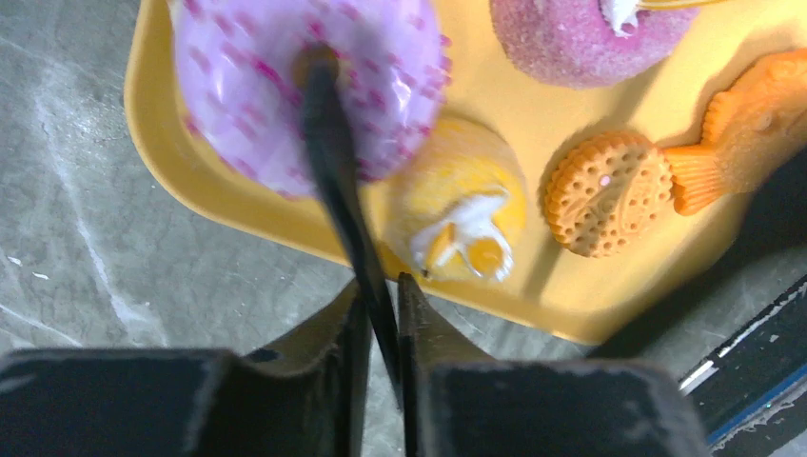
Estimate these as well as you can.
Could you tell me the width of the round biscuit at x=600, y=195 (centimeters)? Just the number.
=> 4.7
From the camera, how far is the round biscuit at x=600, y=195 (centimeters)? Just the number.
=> 14.8
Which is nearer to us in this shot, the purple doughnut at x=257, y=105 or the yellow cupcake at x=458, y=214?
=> purple doughnut
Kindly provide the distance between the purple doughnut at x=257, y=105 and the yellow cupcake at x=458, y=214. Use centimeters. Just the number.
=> 6.1
